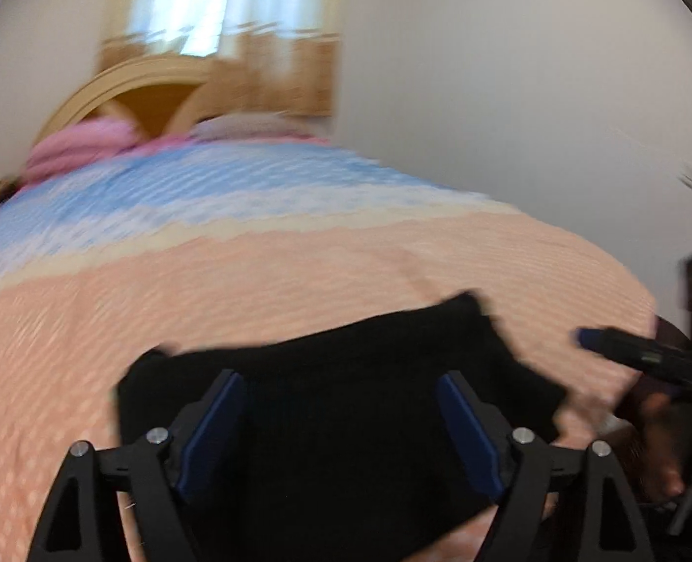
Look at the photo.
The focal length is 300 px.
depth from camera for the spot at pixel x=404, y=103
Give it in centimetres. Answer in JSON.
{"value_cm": 156}
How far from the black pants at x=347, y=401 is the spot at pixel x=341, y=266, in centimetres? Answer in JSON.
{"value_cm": 20}
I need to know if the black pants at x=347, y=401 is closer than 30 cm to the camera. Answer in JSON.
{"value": true}
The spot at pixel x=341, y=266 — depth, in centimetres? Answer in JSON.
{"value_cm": 36}
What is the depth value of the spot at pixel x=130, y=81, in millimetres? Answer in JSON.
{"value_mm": 1040}
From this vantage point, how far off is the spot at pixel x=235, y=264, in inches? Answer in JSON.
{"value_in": 14}
